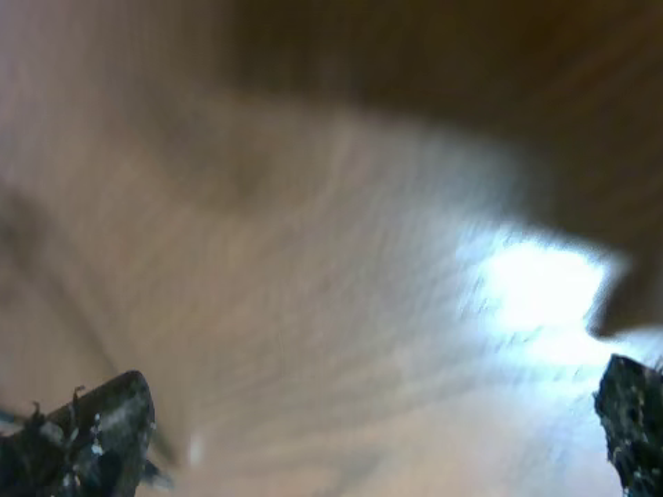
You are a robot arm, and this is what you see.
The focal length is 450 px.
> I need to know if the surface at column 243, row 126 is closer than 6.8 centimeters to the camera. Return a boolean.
False
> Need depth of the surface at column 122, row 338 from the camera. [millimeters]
180 millimeters
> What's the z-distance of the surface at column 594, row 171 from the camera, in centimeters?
8.5 centimeters
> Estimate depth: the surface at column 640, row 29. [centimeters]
7.3 centimeters
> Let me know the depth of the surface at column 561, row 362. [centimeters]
10.7 centimeters
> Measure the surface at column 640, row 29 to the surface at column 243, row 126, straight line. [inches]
3.4 inches
